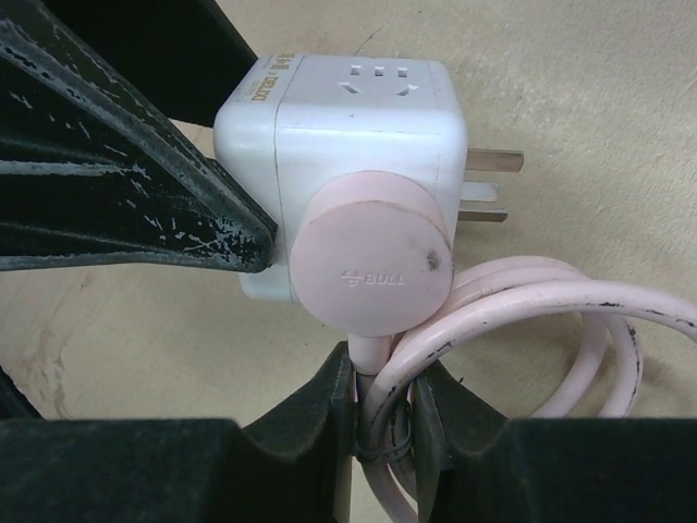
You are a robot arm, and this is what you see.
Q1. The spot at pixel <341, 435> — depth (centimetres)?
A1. The spot at pixel <341, 435> sits about 7.6 centimetres away.

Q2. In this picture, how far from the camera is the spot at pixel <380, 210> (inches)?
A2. It's about 3.7 inches away.

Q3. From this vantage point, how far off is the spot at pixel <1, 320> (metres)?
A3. The depth is 0.351 metres.

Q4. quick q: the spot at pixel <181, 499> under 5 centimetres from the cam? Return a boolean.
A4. true

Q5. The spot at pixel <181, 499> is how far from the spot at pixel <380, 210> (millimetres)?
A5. It's about 70 millimetres.

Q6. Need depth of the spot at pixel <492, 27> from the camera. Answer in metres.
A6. Roughly 0.182 metres from the viewpoint.

